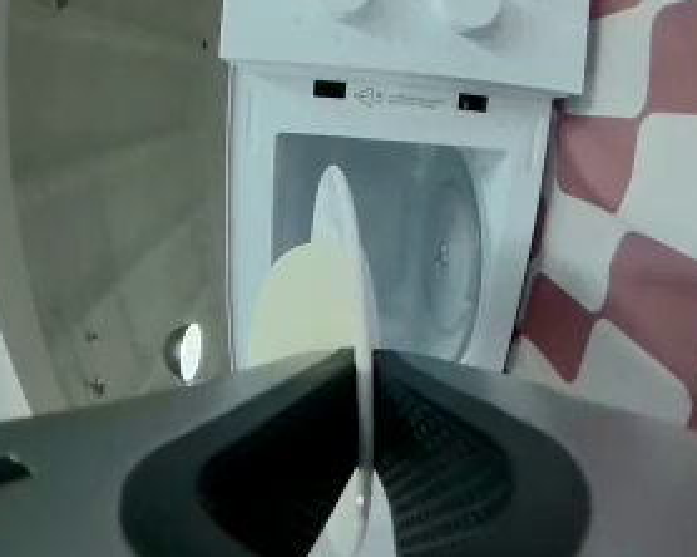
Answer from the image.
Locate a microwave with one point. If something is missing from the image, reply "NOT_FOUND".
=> [412, 76]
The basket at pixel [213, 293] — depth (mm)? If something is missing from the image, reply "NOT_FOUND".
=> NOT_FOUND
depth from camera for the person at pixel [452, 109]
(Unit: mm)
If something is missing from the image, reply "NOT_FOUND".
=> NOT_FOUND
